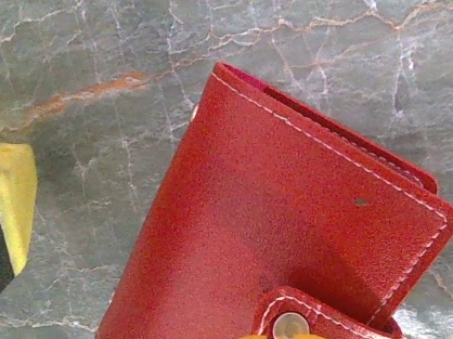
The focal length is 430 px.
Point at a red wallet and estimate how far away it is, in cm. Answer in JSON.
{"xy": [281, 213], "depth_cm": 10.4}
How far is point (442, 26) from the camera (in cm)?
11.2
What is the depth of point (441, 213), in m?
0.09
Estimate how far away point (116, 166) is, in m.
0.15
